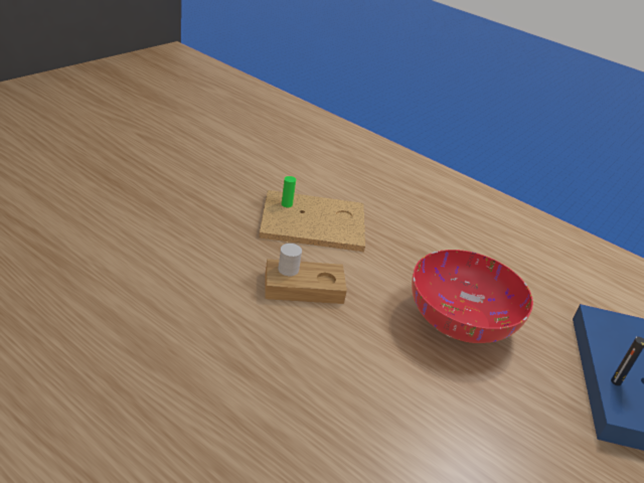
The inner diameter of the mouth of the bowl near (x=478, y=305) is 5.8 inches.
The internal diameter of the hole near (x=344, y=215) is 1.0 inches.
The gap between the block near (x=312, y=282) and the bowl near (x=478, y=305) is 3.2 inches.
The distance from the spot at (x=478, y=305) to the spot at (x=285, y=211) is 12.3 inches.
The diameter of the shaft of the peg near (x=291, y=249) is 1.1 inches.
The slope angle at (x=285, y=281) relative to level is 2 deg.
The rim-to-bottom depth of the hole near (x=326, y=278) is 0.2 inches.
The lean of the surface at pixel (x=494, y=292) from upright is 42 deg.
